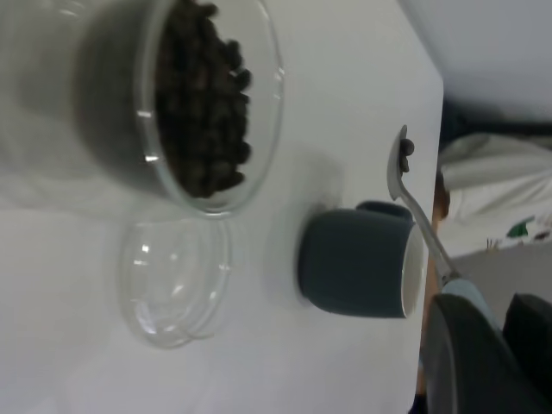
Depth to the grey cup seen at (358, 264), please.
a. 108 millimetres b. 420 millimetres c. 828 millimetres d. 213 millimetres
b
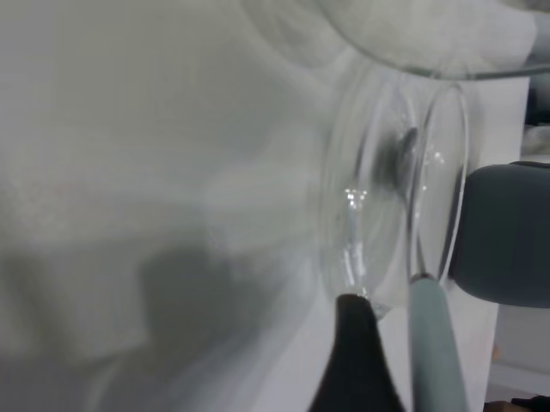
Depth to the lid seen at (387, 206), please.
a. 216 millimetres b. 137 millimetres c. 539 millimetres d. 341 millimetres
a
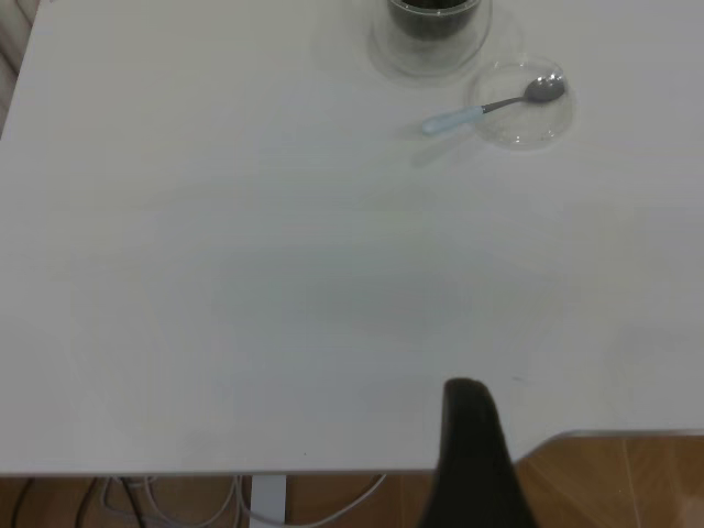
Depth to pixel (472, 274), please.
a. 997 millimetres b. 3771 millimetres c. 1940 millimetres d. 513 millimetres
d
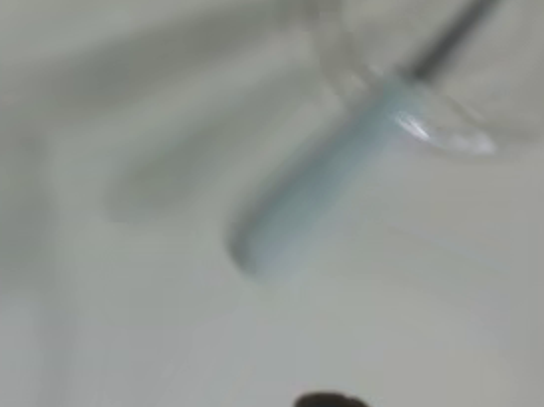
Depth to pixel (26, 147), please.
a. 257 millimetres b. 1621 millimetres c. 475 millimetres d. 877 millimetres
a
